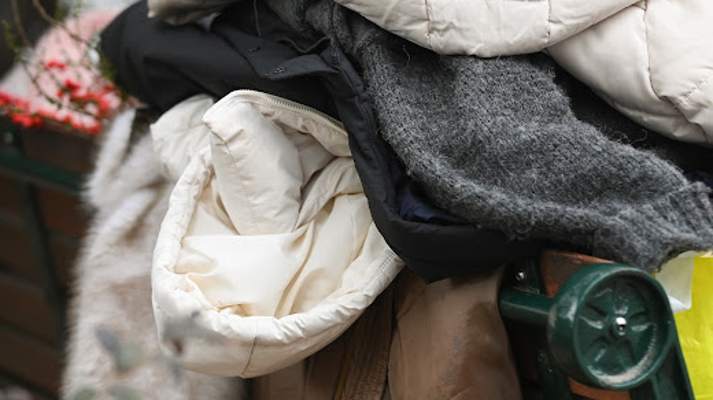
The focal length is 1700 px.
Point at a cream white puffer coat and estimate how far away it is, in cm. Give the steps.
Location: (259, 236)
Opposite edges: (251, 91), (268, 373)
Span in the image = √((268 - 251)² + (373 - 91)²) = 283 px
Physical span ≈ 24.2 cm
Depth = focal length · physical span / span in the image = 1700 · 24.2 / 283 = 145.4 cm
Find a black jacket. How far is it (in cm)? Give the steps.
Location: (314, 86)
Opposite edges: (137, 4), (516, 259)
Span in the image = √((516 - 137)² + (259 - 4)²) = 457 px
Physical span ≈ 39.8 cm
Depth = focal length · physical span / span in the image = 1700 · 39.8 / 457 = 148.1 cm
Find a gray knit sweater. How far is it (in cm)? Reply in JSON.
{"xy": [510, 145], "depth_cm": 133.7}
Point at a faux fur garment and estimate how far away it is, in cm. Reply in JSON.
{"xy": [125, 310], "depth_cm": 172.0}
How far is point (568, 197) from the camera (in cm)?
132.4
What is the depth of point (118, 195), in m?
1.774
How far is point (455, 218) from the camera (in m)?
1.356
